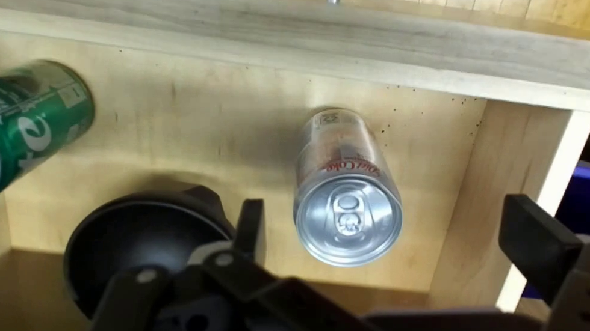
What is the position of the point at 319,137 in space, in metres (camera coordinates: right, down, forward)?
(0.015, -0.017, 0.260)

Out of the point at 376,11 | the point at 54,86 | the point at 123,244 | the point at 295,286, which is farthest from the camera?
the point at 123,244

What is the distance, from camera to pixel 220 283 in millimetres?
107

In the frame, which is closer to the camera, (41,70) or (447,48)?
(447,48)

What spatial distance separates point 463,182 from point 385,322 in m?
0.249

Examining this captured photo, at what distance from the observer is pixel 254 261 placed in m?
0.123

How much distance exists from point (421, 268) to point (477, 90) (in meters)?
0.186

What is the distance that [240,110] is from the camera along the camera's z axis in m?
0.304

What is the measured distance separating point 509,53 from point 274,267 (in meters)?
0.234

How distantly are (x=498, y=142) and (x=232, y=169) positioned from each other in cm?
18.0

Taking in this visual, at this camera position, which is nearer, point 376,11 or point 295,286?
point 295,286

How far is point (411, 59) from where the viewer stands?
0.188 m

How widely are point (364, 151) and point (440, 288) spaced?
0.155 m

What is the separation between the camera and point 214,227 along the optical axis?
275 millimetres

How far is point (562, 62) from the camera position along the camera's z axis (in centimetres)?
18.5

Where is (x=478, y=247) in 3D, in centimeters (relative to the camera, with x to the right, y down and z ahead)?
(11.8, 5.3, 28.1)

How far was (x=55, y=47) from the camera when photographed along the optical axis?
290 millimetres

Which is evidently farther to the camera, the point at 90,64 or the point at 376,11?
the point at 90,64

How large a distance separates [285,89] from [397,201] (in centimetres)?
12.1

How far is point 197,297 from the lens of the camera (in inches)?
4.41

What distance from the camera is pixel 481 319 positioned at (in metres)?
0.095

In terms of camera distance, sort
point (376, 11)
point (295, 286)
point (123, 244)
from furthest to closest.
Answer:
point (123, 244), point (376, 11), point (295, 286)

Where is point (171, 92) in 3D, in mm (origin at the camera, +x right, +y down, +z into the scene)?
(-84, -49, 300)
